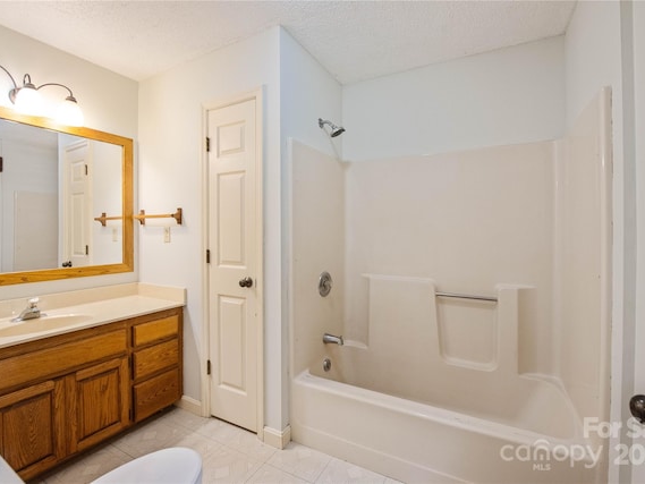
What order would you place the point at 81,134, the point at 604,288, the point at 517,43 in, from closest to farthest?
the point at 604,288, the point at 517,43, the point at 81,134

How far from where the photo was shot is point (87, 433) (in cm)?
161

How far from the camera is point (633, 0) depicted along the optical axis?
35.1 inches

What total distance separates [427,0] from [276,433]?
2553mm

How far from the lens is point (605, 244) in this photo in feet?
3.28

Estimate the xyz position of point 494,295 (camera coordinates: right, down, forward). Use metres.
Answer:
(1.15, 0.35, 1.79)

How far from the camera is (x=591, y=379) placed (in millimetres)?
1125

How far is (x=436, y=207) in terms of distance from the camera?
197cm

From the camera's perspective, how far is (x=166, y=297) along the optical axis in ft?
7.06

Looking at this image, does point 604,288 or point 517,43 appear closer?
point 604,288

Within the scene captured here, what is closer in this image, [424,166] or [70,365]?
[70,365]

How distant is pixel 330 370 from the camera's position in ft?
6.70

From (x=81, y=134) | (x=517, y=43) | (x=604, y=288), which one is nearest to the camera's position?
(x=604, y=288)

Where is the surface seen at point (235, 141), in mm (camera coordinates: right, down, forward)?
(-553, -652, 1834)

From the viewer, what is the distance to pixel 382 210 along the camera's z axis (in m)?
2.18

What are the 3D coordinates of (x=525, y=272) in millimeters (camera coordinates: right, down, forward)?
(1303, 195, 1708)

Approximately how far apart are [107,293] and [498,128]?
301cm

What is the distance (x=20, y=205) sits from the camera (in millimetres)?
1818

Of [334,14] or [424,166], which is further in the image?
[424,166]

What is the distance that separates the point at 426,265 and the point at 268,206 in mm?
1205

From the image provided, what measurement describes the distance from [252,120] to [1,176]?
1.49 meters

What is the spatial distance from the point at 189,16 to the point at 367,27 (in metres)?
1.01

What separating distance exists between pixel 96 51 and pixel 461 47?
7.97 feet
